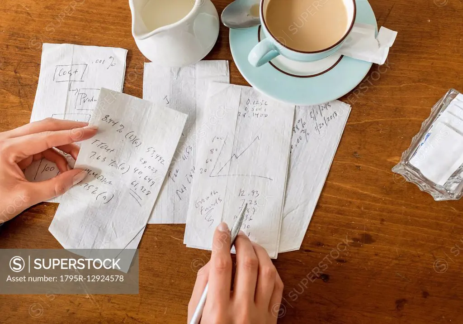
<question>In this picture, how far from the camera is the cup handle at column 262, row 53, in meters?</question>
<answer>0.430 m</answer>
